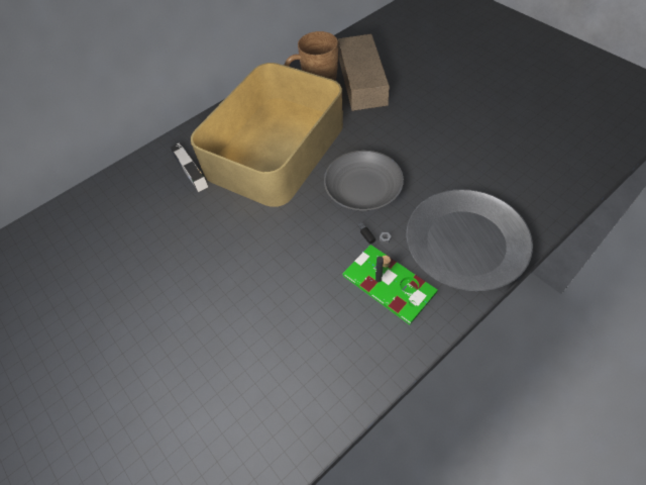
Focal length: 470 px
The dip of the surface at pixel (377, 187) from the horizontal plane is 0 deg.
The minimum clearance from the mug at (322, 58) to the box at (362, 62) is 10 millimetres.
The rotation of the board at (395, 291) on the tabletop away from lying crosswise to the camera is 42 deg.
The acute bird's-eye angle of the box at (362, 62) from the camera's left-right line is 82 deg.
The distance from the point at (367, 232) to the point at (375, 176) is 126 millimetres.
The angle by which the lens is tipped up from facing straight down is 34 deg.
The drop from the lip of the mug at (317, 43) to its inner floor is 83 millimetres.
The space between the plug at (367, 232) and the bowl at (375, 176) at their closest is 19 millimetres.
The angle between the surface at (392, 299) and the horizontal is 0 deg.
